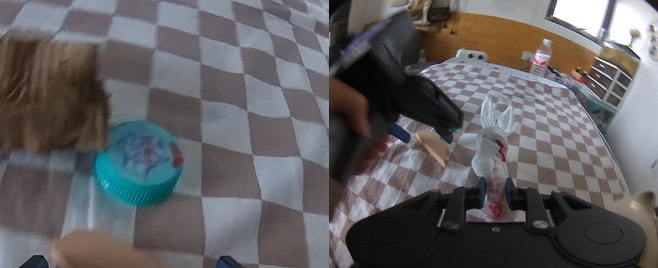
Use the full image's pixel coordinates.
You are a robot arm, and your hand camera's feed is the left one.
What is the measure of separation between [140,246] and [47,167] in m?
0.066

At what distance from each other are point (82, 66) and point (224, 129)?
0.105 m

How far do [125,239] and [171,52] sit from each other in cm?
15.7

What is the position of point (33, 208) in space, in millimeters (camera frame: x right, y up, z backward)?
(-66, -37, -171)

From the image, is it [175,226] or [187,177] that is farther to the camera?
[187,177]

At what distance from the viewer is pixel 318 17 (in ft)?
1.369

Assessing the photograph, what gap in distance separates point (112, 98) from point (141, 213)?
8.2cm

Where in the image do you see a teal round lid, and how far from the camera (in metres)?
(138, 161), 0.190 metres

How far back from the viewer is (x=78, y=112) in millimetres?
188

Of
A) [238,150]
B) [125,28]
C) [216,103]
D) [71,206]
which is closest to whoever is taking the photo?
[71,206]

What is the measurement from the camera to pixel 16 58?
0.639ft

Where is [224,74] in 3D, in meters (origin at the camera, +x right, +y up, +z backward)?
(0.048, 0.048, -0.282)

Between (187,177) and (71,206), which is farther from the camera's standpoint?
(187,177)

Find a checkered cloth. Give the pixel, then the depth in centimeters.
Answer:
(229, 19), 33.8 centimeters

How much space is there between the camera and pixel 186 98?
9.93 inches

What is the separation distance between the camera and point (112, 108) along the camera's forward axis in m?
0.226

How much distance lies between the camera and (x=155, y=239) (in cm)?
18.0

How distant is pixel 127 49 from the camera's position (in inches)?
10.46

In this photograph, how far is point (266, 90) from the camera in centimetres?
28.8
